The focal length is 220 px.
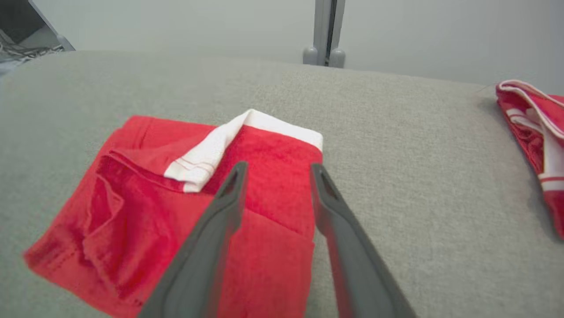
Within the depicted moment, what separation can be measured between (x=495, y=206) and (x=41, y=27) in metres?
2.307

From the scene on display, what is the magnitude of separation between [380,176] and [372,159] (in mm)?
19

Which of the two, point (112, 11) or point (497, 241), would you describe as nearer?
point (497, 241)

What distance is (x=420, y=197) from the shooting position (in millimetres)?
176

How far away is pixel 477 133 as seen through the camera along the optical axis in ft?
0.717

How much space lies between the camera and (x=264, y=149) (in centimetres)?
17.1

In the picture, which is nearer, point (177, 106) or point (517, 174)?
point (517, 174)

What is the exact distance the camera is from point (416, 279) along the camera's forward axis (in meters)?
0.142

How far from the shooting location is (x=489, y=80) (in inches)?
19.60

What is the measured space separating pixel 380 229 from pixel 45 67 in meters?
0.616

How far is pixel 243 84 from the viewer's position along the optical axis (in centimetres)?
29.0

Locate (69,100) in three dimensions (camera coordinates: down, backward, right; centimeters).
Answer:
(-7.9, -29.7, -29.9)

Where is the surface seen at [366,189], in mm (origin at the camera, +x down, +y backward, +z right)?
(28, -182, 73)

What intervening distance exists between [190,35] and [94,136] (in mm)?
528

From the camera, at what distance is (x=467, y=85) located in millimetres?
280

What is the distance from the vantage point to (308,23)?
20.56 inches

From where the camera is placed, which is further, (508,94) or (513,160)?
(508,94)
